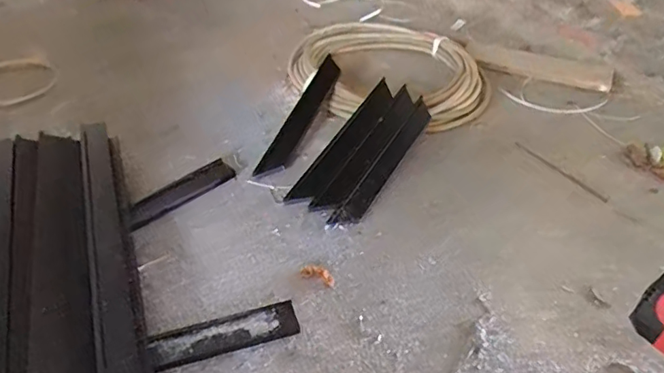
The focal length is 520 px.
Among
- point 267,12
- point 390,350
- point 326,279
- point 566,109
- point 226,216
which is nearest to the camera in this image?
point 390,350

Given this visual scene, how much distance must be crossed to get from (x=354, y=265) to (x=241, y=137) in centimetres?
36.2

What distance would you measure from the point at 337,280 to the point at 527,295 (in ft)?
0.914

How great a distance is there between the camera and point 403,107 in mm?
1002

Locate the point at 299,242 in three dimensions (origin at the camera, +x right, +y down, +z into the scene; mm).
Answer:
(-52, 89, 828)

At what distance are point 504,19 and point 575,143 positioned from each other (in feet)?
1.662

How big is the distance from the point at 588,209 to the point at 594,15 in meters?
0.566

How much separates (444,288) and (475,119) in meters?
0.440

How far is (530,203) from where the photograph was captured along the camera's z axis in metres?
0.901

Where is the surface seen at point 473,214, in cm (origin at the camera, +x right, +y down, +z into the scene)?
(23.6, 4.6, 87.8)

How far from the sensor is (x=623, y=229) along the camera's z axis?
2.855 ft

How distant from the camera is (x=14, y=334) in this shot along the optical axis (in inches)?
24.31

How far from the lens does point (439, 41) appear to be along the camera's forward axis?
1.224m

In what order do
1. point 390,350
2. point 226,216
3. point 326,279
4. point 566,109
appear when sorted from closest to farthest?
point 390,350 < point 326,279 < point 226,216 < point 566,109

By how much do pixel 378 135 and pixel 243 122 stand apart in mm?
263

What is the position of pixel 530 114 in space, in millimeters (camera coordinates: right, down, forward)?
(417, -152, 1100)

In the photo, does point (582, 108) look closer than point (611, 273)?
No

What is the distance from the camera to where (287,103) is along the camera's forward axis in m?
1.094

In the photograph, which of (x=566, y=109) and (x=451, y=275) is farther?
(x=566, y=109)

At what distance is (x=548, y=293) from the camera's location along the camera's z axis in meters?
0.771

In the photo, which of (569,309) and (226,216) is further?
(226,216)

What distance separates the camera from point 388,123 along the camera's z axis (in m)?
0.973

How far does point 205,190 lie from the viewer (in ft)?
2.948
